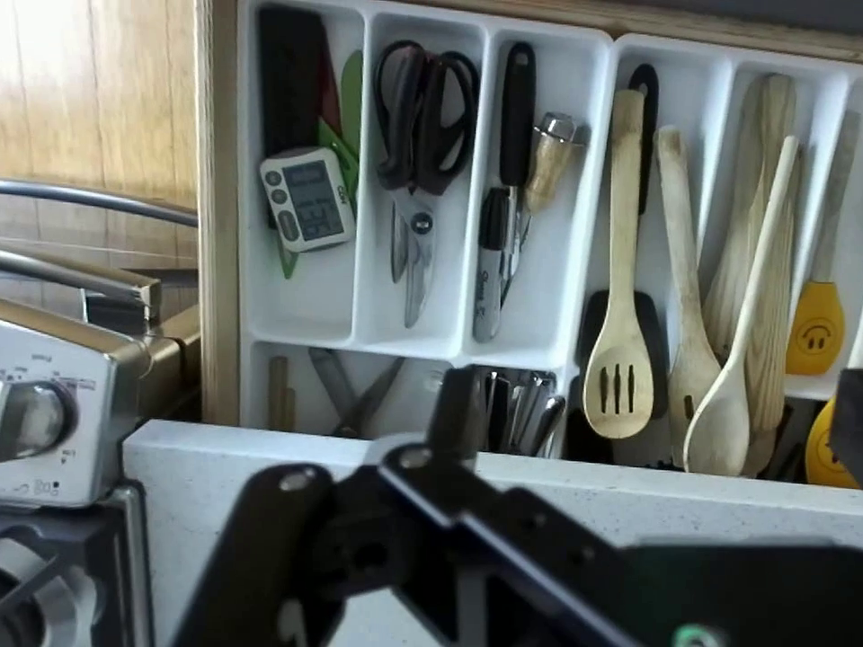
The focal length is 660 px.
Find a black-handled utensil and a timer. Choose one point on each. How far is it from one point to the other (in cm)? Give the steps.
Black-handled utensil: at (518, 117), depth: about 52.7 cm
Timer: at (306, 199), depth: about 55.2 cm
Gap in the image plane: about 18.7 cm
Depth gap = 55.2 - 52.7 = 2.5 cm
Straight-line distance = sqrt(gap in the image plane^2 + depth gap^2) = sqrt(18.7^2 + 2.5^2) = 18.9 cm
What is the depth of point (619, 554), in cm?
8.6
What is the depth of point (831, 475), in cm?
59.5
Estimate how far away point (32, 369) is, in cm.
44.5
